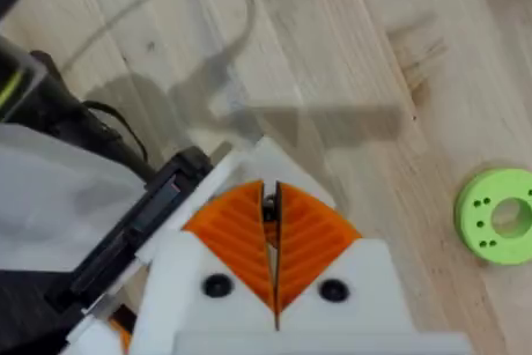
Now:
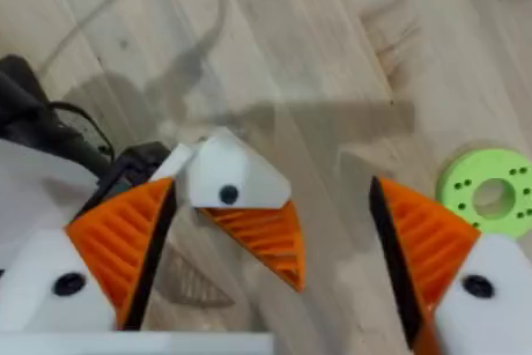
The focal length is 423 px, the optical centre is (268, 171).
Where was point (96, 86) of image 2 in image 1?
[121, 86]
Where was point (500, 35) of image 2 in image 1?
[523, 57]
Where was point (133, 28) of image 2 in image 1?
[161, 30]
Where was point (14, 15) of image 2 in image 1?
[41, 11]
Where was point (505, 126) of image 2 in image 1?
[524, 147]
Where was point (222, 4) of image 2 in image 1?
[252, 11]
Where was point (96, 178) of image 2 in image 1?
[143, 182]
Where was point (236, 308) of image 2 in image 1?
hidden
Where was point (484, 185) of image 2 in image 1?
[502, 204]
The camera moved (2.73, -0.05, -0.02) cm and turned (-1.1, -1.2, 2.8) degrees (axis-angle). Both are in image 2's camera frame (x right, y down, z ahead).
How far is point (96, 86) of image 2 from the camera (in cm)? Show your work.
In image 1: (121, 86)
Lens distortion: small
Corrected for the turn = (121, 86) rotated by (1.1, 1.2, -2.8) degrees = (126, 85)
Shift in x = 126 − 96 = 30 px
Pixels from centre = 126 − 268 = -142 px
Depth = (focal length × move right − pixels from centre × move ahead) / shift = (423 × 2.73 − (-142) × (-0.02)) / 30 = (1154.79 − 2.84) / 30 = 1151.95 / 30 = 38.4 cm
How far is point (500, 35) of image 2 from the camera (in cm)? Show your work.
In image 1: (523, 57)
Lens distortion: small
Corrected for the turn = (523, 57) rotated by (1.1, 1.2, -2.8) degrees = (531, 34)
Shift in x = 531 − 500 = 31 px
Pixels from centre = 531 − 268 = 263 px
Depth = (focal length × move right − pixels from centre × move ahead) / shift = (423 × 2.73 − 263 × (-0.02)) / 31 = (1154.79 − (-5.26)) / 31 = 1160.05 / 31 = 37.4 cm
